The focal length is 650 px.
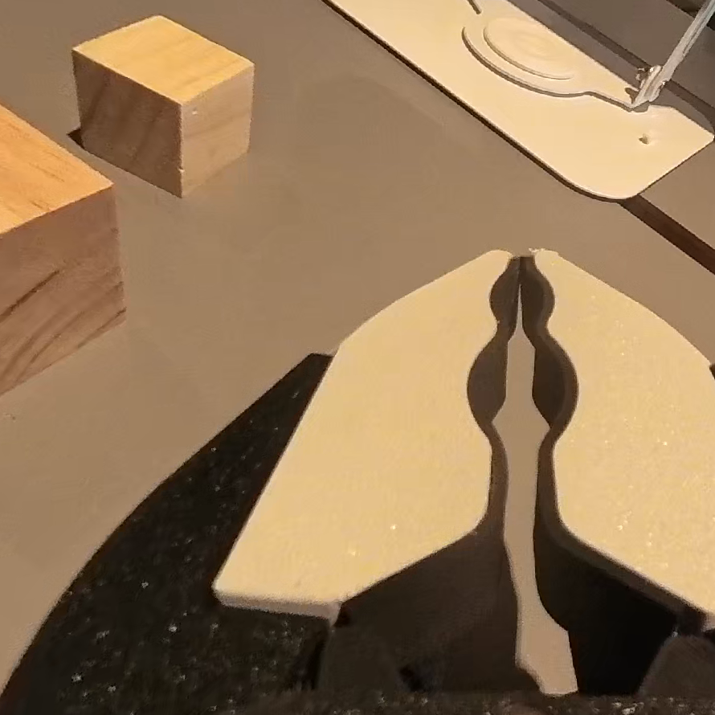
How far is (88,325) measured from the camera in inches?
7.86

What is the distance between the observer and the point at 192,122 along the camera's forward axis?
22.5cm

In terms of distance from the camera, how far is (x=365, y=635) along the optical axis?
6.3 cm

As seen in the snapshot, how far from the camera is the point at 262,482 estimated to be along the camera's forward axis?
0.264ft

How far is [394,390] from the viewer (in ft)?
0.294

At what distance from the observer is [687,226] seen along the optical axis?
0.979 feet

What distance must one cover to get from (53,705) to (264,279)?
0.173 m

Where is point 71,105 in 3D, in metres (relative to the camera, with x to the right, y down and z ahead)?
(-0.100, -0.095, 0.264)

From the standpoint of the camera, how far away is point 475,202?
0.906 feet

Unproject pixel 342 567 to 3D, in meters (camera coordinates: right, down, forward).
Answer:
(0.000, 0.021, 0.070)

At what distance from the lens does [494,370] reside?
10.0 centimetres

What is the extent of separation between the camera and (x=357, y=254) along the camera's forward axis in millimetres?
243

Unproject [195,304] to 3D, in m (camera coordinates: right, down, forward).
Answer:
(-0.046, -0.018, 0.218)

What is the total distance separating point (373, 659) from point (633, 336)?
57 millimetres

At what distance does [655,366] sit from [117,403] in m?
0.149
